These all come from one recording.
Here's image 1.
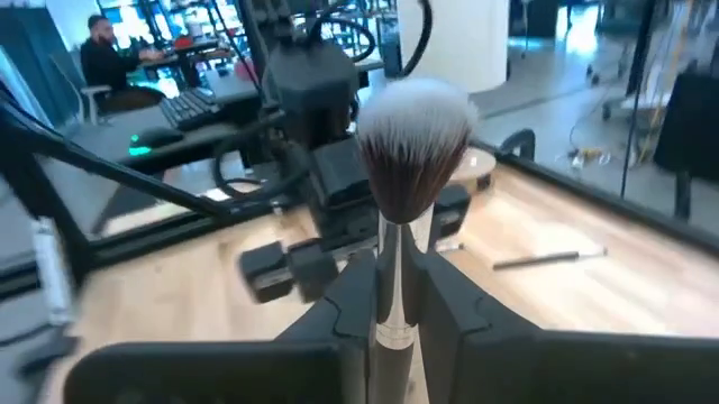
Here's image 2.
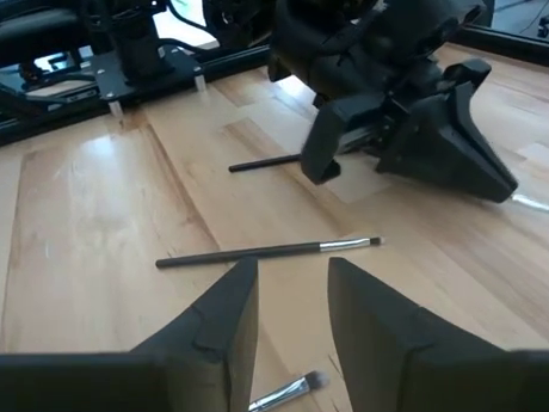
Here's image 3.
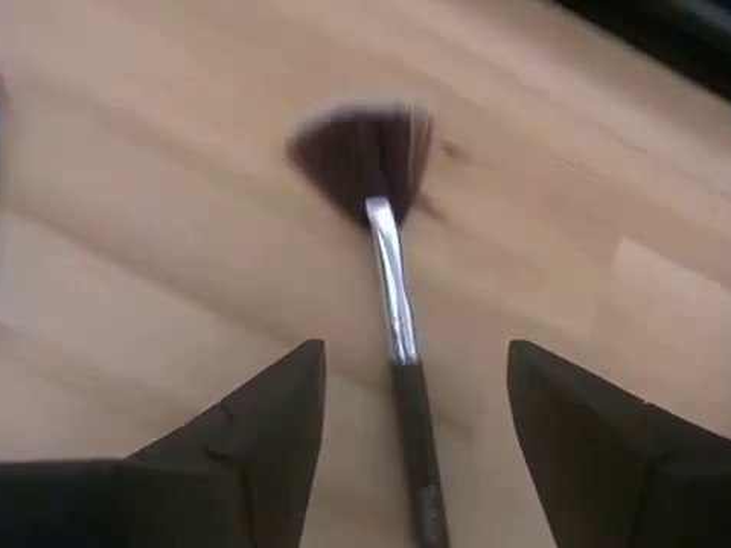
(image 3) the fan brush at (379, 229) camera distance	0.126 m
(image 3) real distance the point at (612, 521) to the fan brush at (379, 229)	0.080 m
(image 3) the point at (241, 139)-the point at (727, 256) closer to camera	The point at (241, 139)
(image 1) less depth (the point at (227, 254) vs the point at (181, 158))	The point at (227, 254)
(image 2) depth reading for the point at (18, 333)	0.219 m
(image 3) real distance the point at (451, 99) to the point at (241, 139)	0.059 m
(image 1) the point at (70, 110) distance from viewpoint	4.510 m
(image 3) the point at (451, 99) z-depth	0.140 m
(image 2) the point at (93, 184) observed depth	0.341 m
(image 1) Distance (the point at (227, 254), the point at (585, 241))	0.505 m
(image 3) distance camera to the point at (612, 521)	0.069 m
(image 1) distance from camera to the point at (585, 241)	0.468 m
